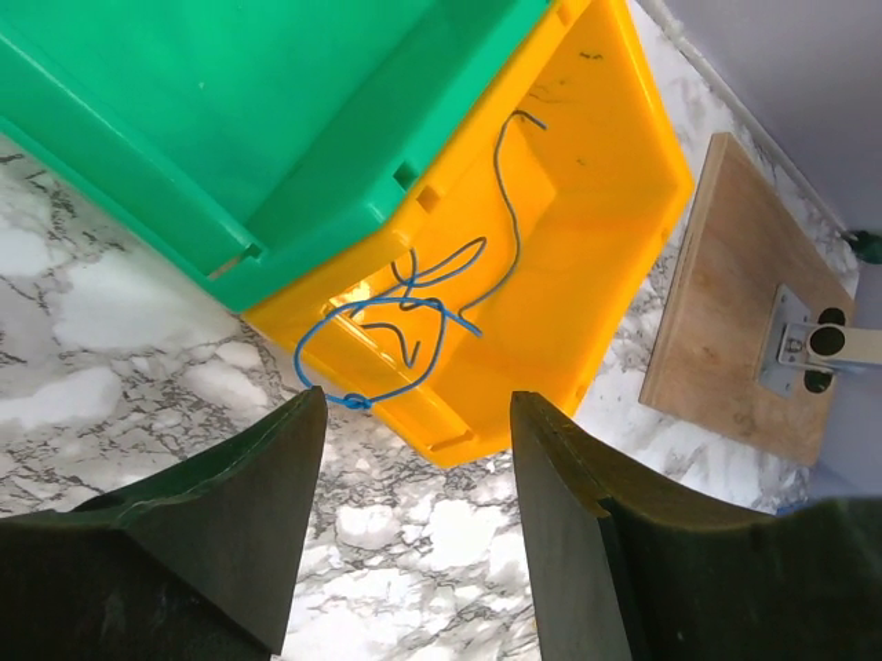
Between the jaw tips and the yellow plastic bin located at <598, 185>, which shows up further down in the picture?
In the picture, the jaw tips appear further down.
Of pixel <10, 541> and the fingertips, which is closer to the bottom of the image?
Pixel <10, 541> is nearer the bottom of the image than the fingertips.
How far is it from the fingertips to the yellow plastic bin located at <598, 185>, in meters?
It's 0.188 meters.
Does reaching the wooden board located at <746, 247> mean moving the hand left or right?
Pretty sure it's right.
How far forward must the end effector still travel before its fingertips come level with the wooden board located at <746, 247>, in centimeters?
27.3 centimeters ahead.
